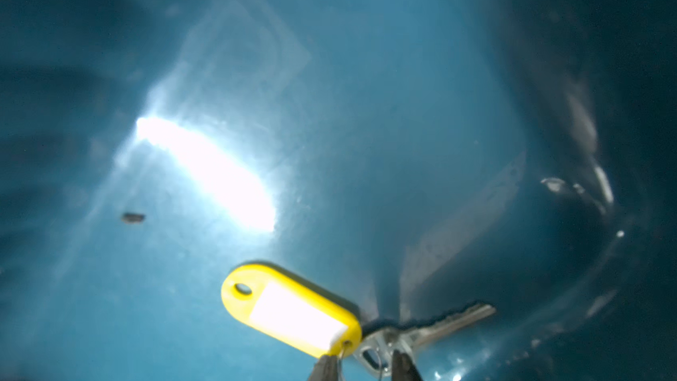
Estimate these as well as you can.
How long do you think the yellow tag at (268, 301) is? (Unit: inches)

1.9 inches

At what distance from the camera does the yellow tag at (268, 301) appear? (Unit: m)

0.086 meters

